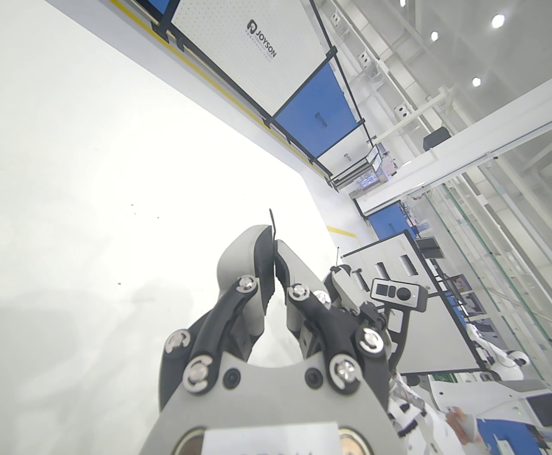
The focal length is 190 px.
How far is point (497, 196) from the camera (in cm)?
328.3
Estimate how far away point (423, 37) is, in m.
3.31
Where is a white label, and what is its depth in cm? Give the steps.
Position in the image: (309, 438)
Opposite edges: (204, 438), (339, 438)
Apparent size = 339 - 204 = 135 px
Actual size ≈ 3.2 cm
Depth = focal length · actual size / apparent size = 190 · 3.2 / 135 = 4.5 cm
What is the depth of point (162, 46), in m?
1.44
